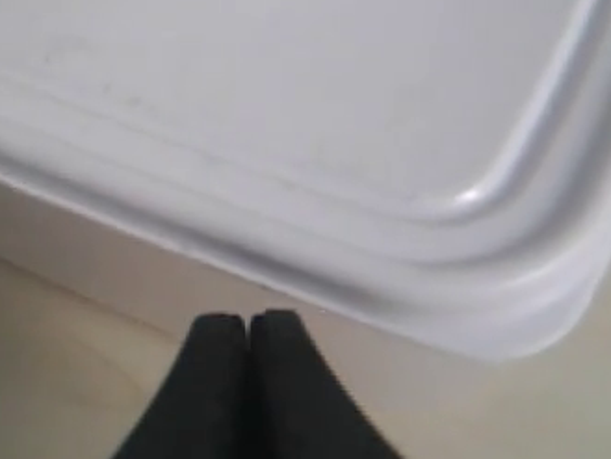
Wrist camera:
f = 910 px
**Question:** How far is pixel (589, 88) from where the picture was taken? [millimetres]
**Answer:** 143 millimetres.

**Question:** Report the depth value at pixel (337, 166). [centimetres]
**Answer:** 13.9 centimetres.

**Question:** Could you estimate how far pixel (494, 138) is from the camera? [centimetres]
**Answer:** 14.1 centimetres.

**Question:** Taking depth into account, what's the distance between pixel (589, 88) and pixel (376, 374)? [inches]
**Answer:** 2.8 inches.

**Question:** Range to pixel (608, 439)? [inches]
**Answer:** 7.2 inches.

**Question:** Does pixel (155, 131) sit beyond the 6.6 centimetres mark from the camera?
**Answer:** Yes.

